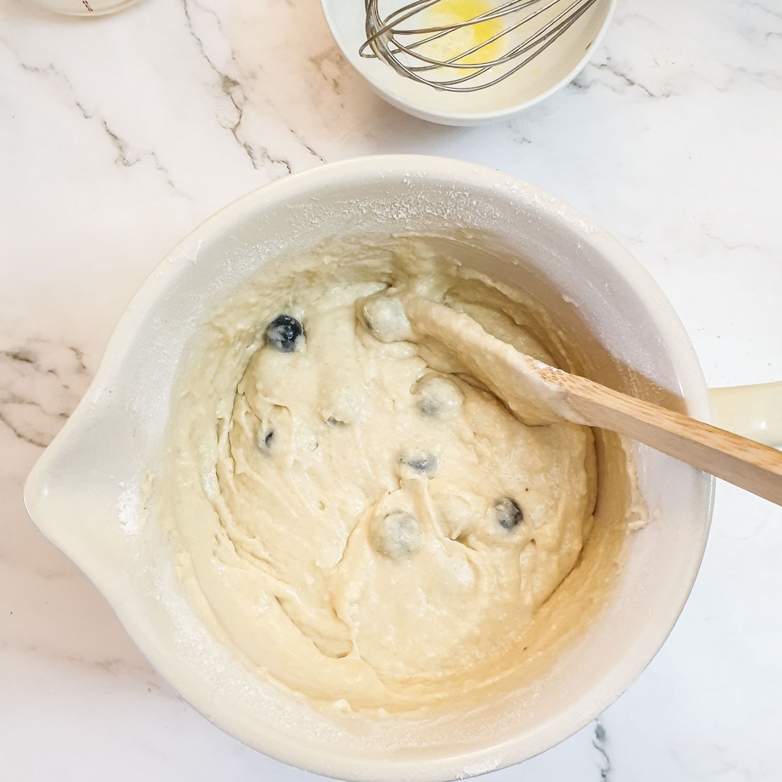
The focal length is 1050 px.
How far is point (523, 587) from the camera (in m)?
0.350
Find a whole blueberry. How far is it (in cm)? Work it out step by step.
Position in the image: (395, 535)
Edges: (369, 534), (423, 535)
Size in the image = sqrt((423 - 369)^2 + (535 - 534)^2) = 54 px
Real size: about 1.8 cm
Depth = focal length * real size / size in the image = 1050 * 1.8 / 54 = 35.0 cm
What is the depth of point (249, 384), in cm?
36.0
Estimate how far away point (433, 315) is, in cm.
34.9
